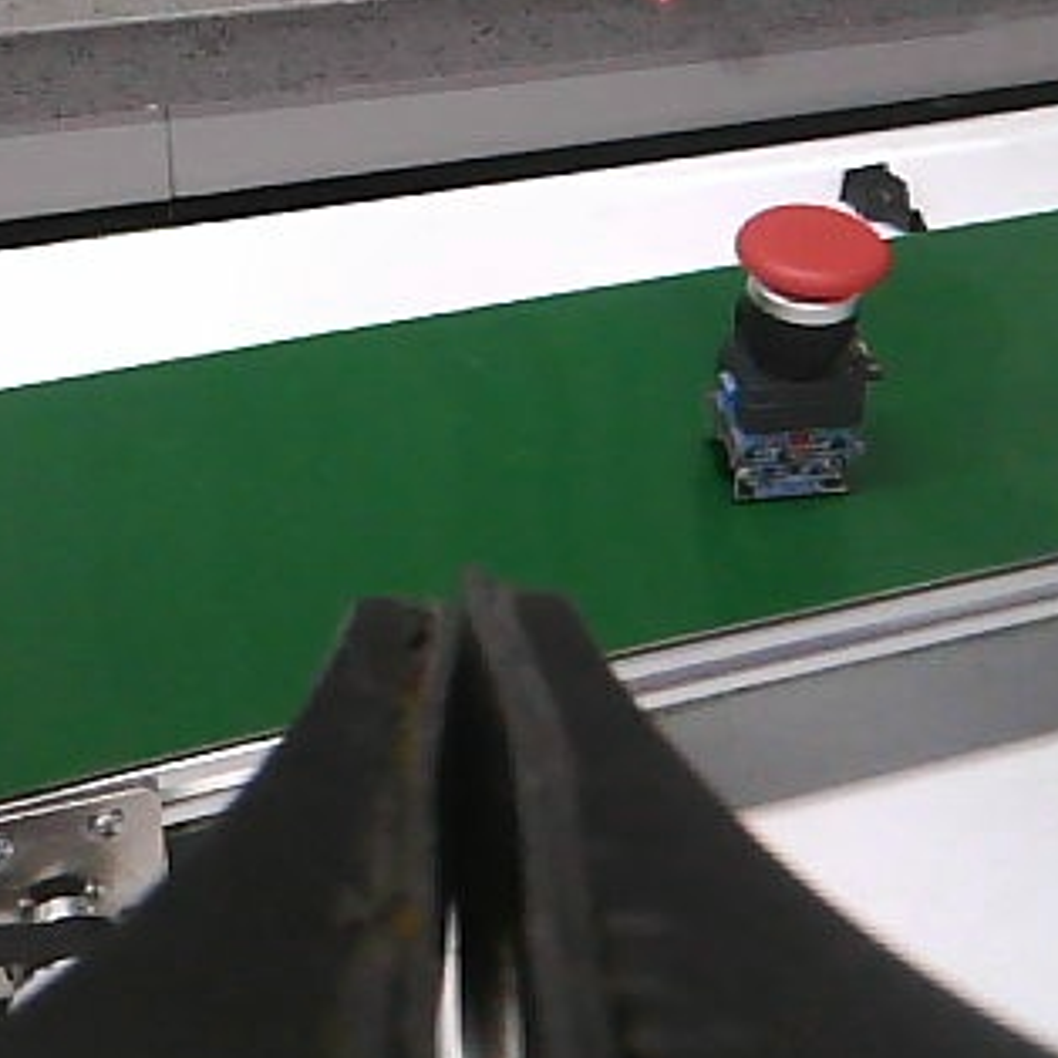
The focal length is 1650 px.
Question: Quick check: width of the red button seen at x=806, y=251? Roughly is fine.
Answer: about 4 cm

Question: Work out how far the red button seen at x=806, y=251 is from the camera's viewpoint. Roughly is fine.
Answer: about 42 cm

